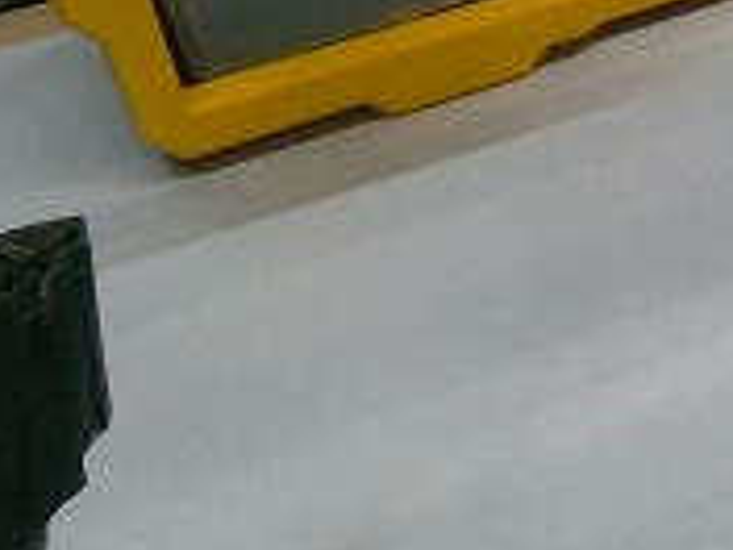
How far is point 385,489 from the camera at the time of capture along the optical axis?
18.8 centimetres

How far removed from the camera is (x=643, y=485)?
17.6 centimetres

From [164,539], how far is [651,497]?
3.83 inches

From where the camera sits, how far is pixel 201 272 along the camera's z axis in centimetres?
25.3

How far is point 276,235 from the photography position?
26.0 centimetres

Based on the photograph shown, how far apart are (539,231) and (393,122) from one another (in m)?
0.07

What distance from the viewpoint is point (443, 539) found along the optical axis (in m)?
0.18

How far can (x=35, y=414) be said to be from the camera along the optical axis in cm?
8.2

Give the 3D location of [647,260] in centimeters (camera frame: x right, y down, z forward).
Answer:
(7.2, -0.4, 22.4)

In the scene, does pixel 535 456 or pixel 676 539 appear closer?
pixel 676 539

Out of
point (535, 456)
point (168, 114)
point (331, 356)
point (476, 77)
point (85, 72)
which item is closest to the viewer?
point (535, 456)

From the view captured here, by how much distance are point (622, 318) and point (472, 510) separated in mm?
61

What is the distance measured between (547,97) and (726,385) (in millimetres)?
130

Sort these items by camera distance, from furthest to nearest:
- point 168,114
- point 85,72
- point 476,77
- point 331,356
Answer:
point 85,72 → point 476,77 → point 168,114 → point 331,356

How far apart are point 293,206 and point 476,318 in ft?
0.25

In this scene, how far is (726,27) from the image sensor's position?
0.995 ft

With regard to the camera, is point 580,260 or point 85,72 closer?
point 580,260

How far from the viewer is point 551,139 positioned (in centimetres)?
27.1

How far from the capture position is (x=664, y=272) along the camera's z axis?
8.63 inches

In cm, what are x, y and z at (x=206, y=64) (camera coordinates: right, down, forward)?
(-4.7, -6.4, 27.6)

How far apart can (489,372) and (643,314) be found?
0.131ft

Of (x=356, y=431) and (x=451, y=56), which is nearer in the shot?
(x=356, y=431)

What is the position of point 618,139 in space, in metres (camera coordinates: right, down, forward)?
(0.076, -0.041, 0.265)
